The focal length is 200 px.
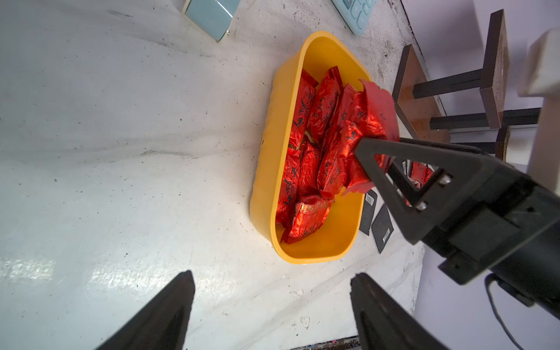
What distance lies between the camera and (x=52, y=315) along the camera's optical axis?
0.15 metres

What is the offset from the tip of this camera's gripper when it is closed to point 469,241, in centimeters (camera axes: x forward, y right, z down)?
(2.1, 11.5, -1.2)

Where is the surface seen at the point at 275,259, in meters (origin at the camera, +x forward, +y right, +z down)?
(0.279, 0.000, 0.116)

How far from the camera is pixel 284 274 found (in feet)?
0.95

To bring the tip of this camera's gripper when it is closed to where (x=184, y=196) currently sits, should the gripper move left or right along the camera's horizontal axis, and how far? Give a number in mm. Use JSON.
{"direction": "left", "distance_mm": 93}

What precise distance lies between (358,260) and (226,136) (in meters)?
0.37

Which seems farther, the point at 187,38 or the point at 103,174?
the point at 187,38

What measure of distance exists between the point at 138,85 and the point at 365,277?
0.22 m

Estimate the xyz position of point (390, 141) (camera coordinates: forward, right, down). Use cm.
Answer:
(15.1, 8.8, -2.2)

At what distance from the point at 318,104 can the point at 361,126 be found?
0.345ft

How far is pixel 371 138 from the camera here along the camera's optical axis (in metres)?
0.16

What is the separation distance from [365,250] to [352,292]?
392 mm

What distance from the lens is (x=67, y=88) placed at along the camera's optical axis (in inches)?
5.78

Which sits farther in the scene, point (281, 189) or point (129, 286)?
point (281, 189)

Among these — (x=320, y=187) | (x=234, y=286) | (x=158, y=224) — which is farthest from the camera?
(x=320, y=187)

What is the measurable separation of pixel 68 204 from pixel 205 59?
0.550 ft

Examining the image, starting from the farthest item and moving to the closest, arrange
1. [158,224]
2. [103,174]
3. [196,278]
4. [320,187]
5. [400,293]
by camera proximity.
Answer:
[400,293] → [320,187] → [196,278] → [158,224] → [103,174]

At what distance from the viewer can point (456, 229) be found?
12.1cm

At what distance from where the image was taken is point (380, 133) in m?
0.17

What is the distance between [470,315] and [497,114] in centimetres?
57.4

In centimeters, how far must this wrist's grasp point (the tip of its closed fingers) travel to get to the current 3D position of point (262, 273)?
18.9

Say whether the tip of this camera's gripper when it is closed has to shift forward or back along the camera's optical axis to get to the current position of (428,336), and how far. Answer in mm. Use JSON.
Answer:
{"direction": "back", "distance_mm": 34}

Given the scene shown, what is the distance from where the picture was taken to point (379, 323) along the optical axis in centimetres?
7.7

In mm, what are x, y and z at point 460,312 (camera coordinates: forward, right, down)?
(608, 575, 406)

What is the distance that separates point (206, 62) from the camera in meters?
0.21

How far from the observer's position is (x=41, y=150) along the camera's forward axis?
0.14 m
